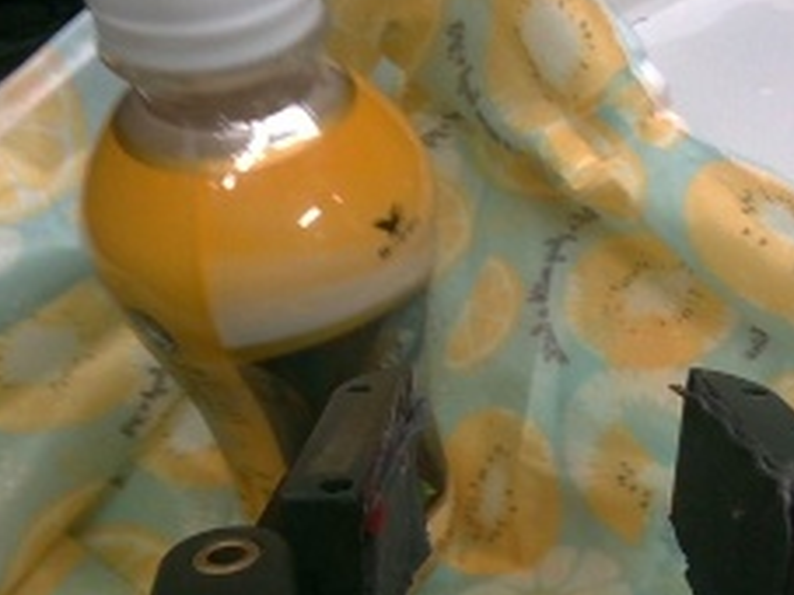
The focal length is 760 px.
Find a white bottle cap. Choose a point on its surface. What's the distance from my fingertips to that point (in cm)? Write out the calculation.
Where the fingertips would meet: pixel (543, 457), depth: about 11.4 cm
White bottle cap: pixel (173, 29), depth: about 9.6 cm
Ahead = object depth - fingertip depth = 9.6 - 11.4 = -1.8 cm
Right of the fingertips: about -4.8 cm
Down from the fingertips: about -5.5 cm
Distance = sqrt(ahead^2 + right^2 + down^2) = sqrt((-1.8)^2 + (-4.8)^2 + (-5.5)^2) = 7.5 cm
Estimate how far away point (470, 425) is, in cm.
21.8
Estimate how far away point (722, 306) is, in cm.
19.3
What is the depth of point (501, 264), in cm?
22.0
